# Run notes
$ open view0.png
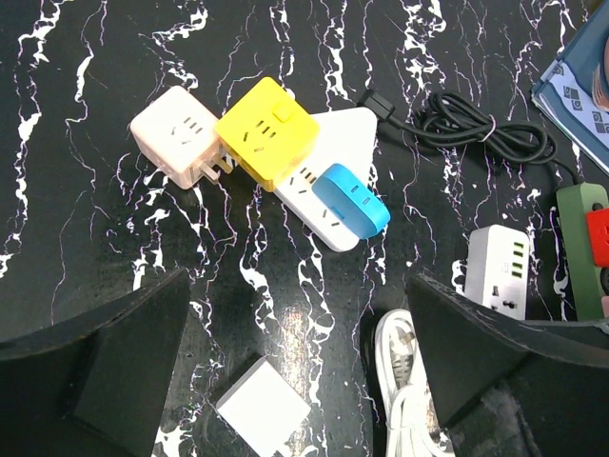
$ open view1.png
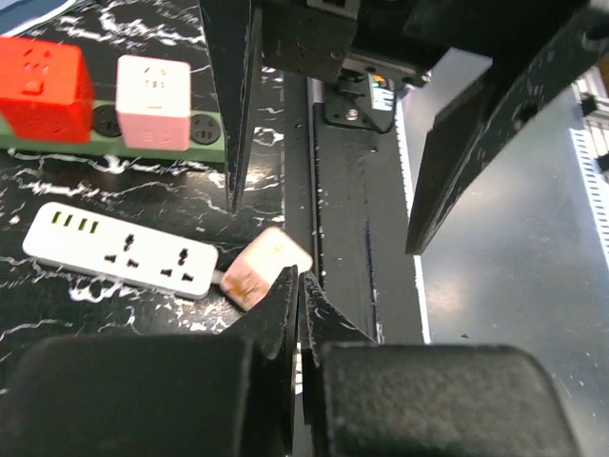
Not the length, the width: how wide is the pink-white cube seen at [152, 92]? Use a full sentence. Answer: The width across the pink-white cube seen at [152, 92] works out to 2.4in.
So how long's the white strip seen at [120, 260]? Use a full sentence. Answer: End to end, the white strip seen at [120, 260] spans about 6.2in.
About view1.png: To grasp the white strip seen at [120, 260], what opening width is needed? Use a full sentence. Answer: The white strip seen at [120, 260] measures 2.1in across.
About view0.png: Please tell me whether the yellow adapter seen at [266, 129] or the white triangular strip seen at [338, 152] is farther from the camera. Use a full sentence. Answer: Of the yellow adapter seen at [266, 129] and the white triangular strip seen at [338, 152], the more remote from the camera is the white triangular strip.
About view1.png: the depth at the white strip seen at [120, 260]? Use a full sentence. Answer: The photo places the white strip seen at [120, 260] at a depth of 12.9in.
